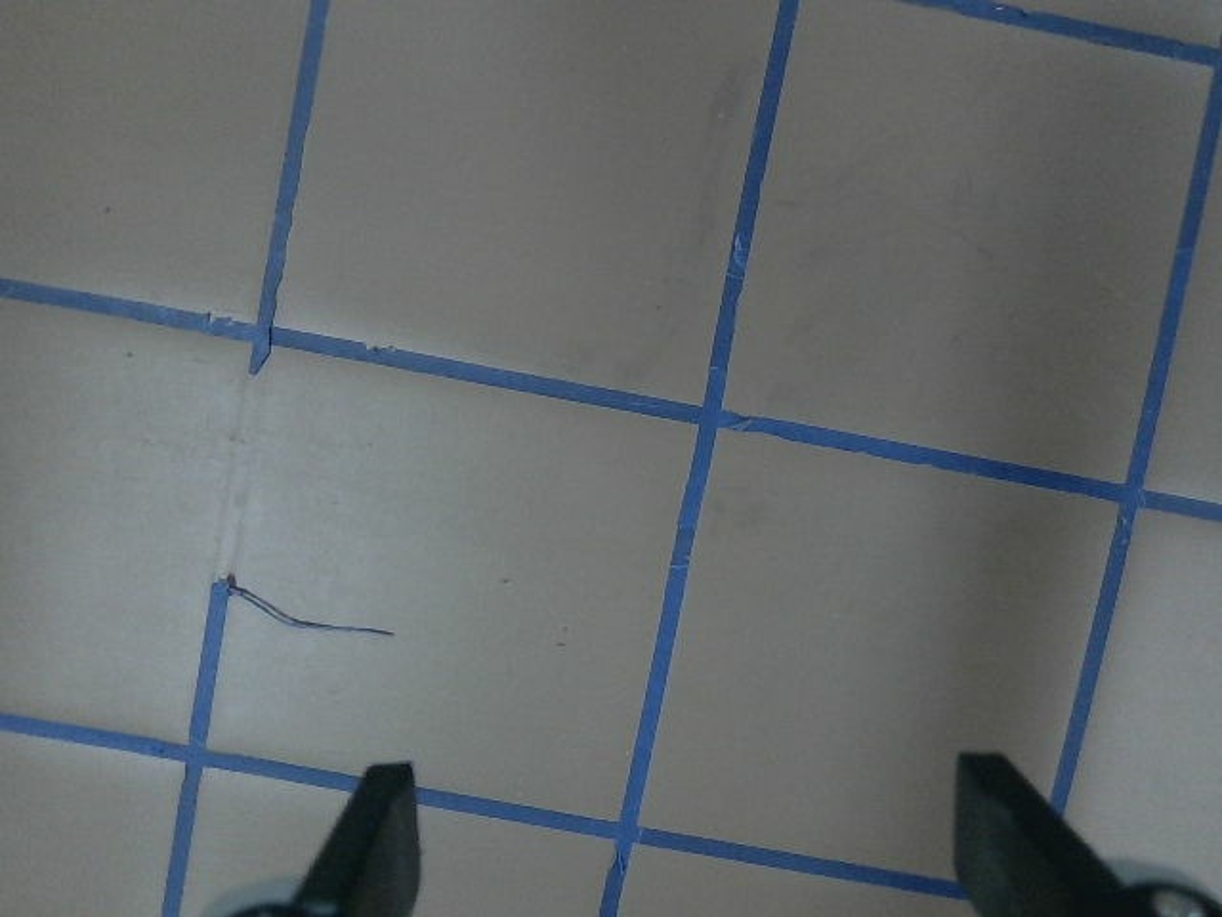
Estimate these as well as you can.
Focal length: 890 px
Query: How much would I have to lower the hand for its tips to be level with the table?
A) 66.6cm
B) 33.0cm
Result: B
